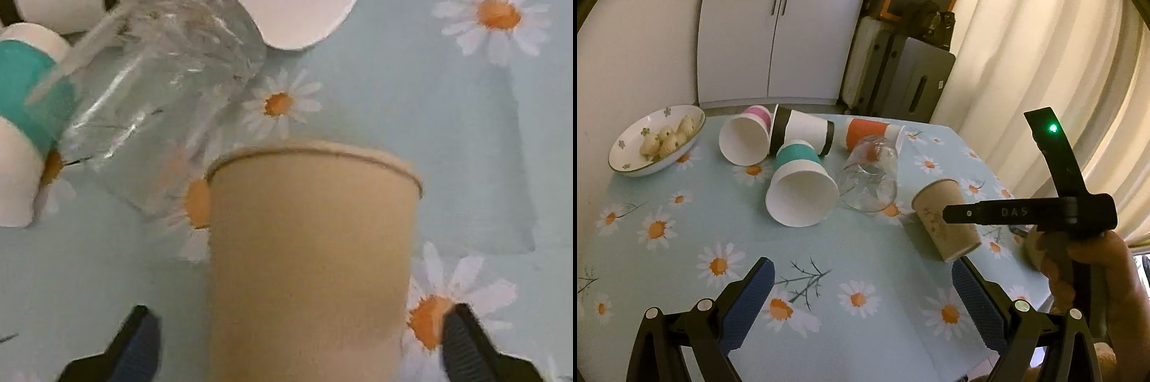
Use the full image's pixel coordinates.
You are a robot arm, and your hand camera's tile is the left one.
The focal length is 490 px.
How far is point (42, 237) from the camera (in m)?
0.218
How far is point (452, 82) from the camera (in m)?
0.201
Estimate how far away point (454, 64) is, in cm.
20.4
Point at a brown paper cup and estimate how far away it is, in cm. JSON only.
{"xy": [312, 312], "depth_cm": 11.6}
